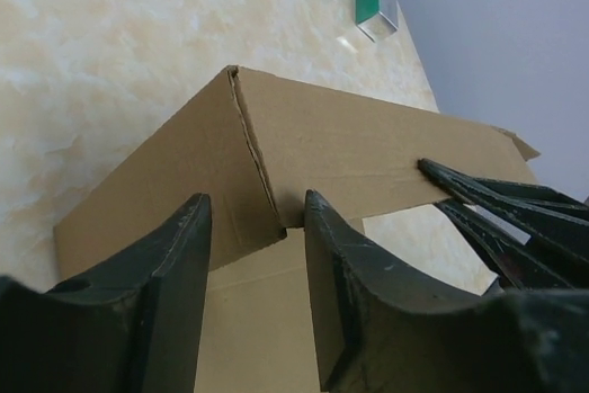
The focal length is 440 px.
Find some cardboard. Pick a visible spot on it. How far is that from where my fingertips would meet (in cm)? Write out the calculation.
Where the fingertips would meet: pixel (255, 203), depth ≈ 14.9 cm
Cardboard: pixel (260, 137), depth ≈ 15.1 cm
Forward = object depth - fingertip depth = 15.1 - 14.9 = 0.2 cm
Right of the fingertips ≈ 0.2 cm
Down from the fingertips ≈ -2.2 cm
Straight-line distance = √(forward² + right² + down²) = √(0.2² + 0.2² + (-2.2)²) = 2.2 cm
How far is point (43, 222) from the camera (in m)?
0.266
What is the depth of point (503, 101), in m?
0.733
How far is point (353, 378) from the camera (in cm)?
6.9
